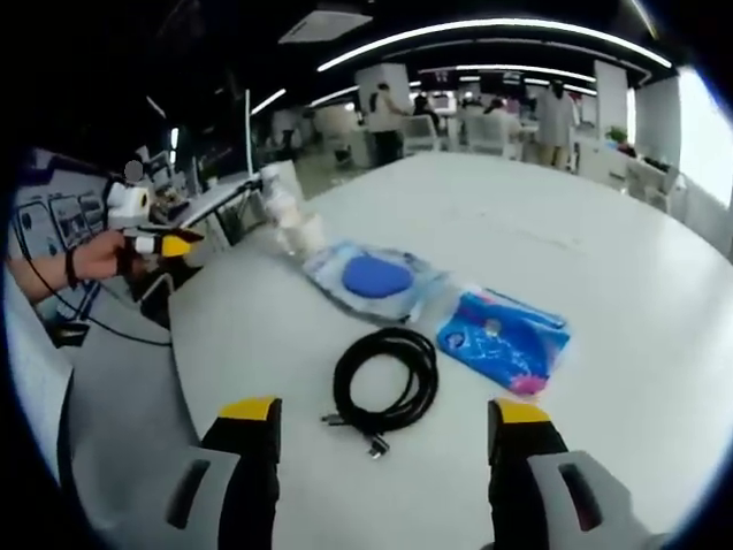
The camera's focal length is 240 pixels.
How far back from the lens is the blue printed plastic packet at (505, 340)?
0.2 metres
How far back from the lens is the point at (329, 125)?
3.7 metres
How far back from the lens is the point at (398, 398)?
0.2 metres
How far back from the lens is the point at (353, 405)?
0.2 metres
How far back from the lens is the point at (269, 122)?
3.6 metres
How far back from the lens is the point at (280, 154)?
4.0 metres
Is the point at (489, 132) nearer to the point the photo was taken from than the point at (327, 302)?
no
